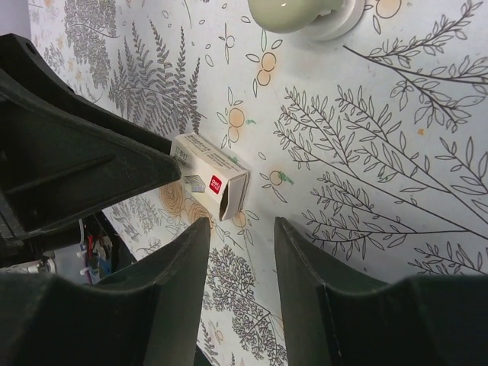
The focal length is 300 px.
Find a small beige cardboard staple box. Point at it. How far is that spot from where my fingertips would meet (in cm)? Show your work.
Where the fingertips would meet: at (241, 225), depth ≈ 14.9 cm
Small beige cardboard staple box: at (214, 179), depth ≈ 16.7 cm
Ahead = object depth - fingertip depth = 16.7 - 14.9 = 1.8 cm
Right of the fingertips ≈ -1.5 cm
Down from the fingertips ≈ -2.3 cm
Total distance = √(ahead² + right² + down²) = √(1.8² + (-1.5)² + (-2.3)²) = 3.3 cm
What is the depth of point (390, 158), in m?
0.115
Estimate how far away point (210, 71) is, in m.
0.182
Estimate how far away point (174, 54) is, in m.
0.206
